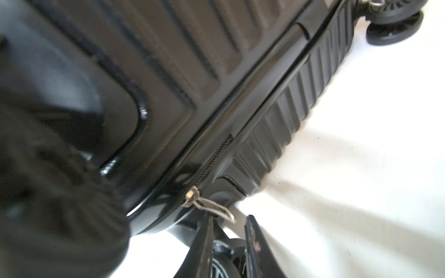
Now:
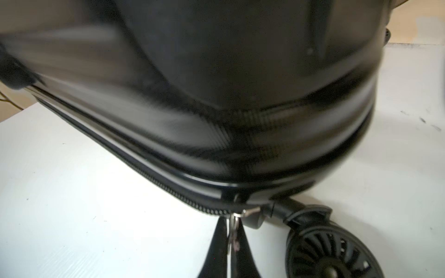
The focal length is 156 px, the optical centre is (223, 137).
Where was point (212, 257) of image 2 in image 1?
on the gripper
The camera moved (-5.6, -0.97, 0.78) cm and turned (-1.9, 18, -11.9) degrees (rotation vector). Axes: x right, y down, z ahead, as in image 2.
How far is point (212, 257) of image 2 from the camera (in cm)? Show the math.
Same point in image 1: it moves with the camera, so can't triangulate
Estimated depth ~ 6.5 cm
